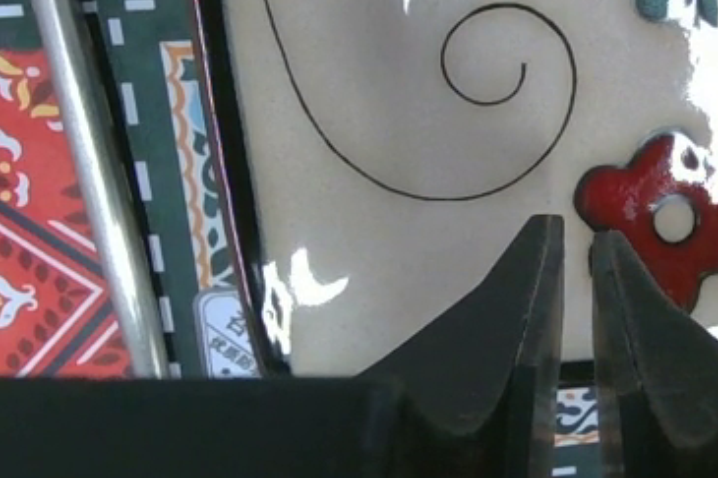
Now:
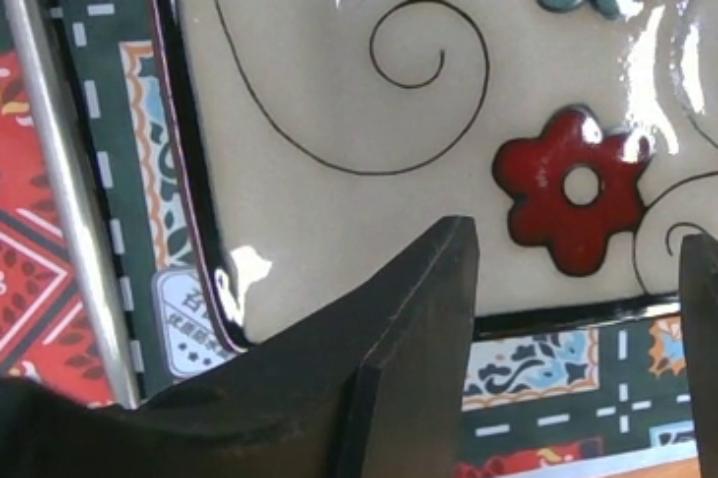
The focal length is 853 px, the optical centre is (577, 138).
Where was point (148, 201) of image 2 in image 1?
[190, 216]
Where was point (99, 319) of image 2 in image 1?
[136, 340]
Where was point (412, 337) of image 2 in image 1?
on the gripper
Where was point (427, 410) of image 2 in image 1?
on the gripper
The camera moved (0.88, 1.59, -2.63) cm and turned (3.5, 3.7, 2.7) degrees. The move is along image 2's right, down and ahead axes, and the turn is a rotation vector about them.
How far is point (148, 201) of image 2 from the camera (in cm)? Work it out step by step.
Match in image 1: (190, 216)
Lens distortion: small
Without the rotation = (190, 216) rotated by (-3.5, -3.7, -2.7) degrees = (123, 293)
Shift in y = 293 - 201 = 92 px
Pixels from centre = 293 - 138 = 155 px
Depth = (focal length × move down - pixels from centre × move ahead) / shift = (853 × 1.59 - 155 × (-2.63)) / 92 = (1356.27 - (-407.65)) / 92 = 1763.92 / 92 = 19.2 cm
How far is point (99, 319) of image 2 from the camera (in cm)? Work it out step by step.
Match in image 1: (136, 340)
Lens distortion: small
Without the rotation = (136, 340) rotated by (-3.5, -3.7, -2.7) degrees = (67, 428)
Shift in y = 428 - 319 = 109 px
Pixels from centre = 428 - 138 = 290 px
Depth = (focal length × move down - pixels from centre × move ahead) / shift = (853 × 1.59 - 290 × (-2.63)) / 109 = (1356.27 - (-762.7)) / 109 = 2118.97 / 109 = 19.4 cm
